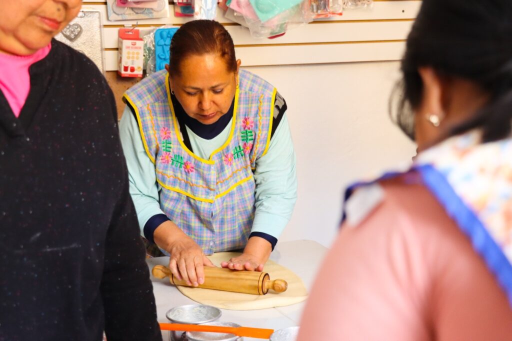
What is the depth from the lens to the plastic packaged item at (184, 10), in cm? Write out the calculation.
Edge pixels: (174, 10), (193, 11)
Physical span across the line of sight ≈ 8.3 cm
Span in pixels = sqrt((193 - 174)^2 + (11 - 10)^2) = 19 px
Focal length ≈ 620 px
Distance = focal length * physical span / span in pixels = 620 * 8.3 / 19 = 270.8 cm
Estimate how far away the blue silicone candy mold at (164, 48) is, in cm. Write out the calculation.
Edge pixels: (168, 27), (156, 71)
Physical span across the line of sight ≈ 18.9 cm
Span in pixels = sqrt((168 - 156)^2 + (71 - 27)^2) = 46 px
Distance = focal length * physical span / span in pixels = 620 * 18.9 / 46 = 254.7 cm
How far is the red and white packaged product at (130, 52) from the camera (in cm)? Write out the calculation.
Edge pixels: (131, 28), (130, 77)
Physical span across the line of sight ≈ 20.2 cm
Span in pixels = sqrt((131 - 130)^2 + (77 - 28)^2) = 49 px
Distance = focal length * physical span / span in pixels = 620 * 20.2 / 49 = 255.6 cm
